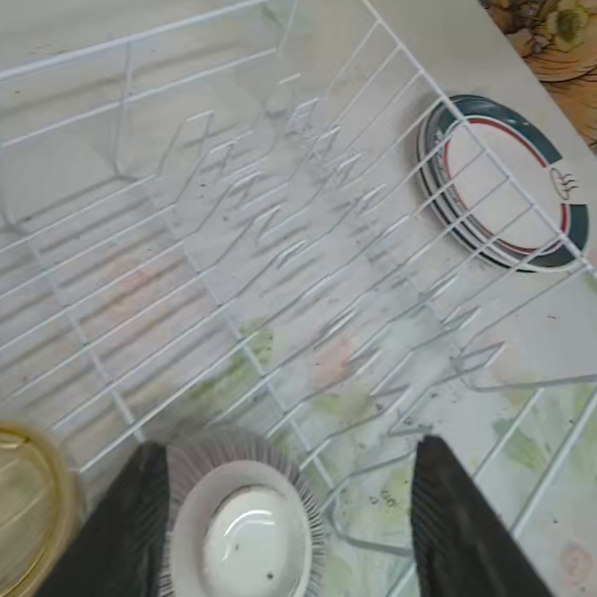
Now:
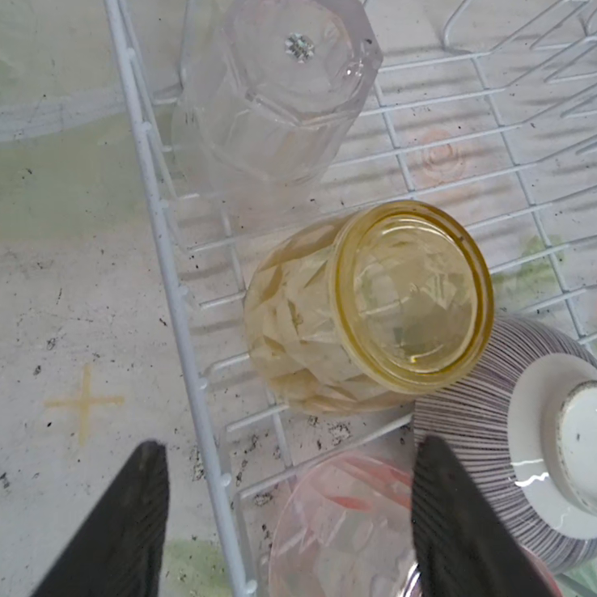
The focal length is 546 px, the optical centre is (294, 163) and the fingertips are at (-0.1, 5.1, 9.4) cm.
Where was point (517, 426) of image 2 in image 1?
[179, 565]
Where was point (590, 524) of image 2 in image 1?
out of view
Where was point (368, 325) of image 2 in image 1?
out of view
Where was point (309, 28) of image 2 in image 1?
out of view
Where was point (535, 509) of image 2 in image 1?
out of view
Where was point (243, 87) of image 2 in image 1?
out of view
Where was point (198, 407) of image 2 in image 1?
out of view
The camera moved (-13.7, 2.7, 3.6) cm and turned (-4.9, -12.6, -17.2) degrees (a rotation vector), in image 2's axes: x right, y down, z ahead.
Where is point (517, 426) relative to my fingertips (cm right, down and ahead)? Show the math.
In image 1: (179, 565)
Lens distortion: small
With the camera's turn undone = (179, 565) rotated by (4.9, 12.6, 17.2) degrees = (206, 454)
Parallax in x = 206 - 517 = -311 px
Pixels from centre = 206 - 294 = -88 px
Depth = (focal length * move right - pixels from centre * move ahead) / parallax = (546 * (-13.7) - (-88) * 3.6) / (-311) = (-7480.2 - (-316.8)) / (-311) = -7163.4 / (-311) = 23.0 cm
Right of the camera ≈ 9.4 cm
Down from the camera ≈ 10.4 cm
Offset = (right, down, depth) - fingertips = (9.4, 10.4, 23.0) - (-0.1, 5.1, 9.4) = (9.5, 5.3, 13.6) cm
Between the fingers? no
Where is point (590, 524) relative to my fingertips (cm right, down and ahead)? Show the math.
In image 1: out of view, so can't triangulate
Estimated depth ≈ 23.1 cm
Right of the camera ≈ 12.6 cm
Down from the camera ≈ 14.3 cm
Offset = (right, down, depth) - fingertips = (12.6, 14.3, 23.1) - (-0.1, 5.1, 9.4) = (12.7, 9.2, 13.7) cm
Between the fingers? no
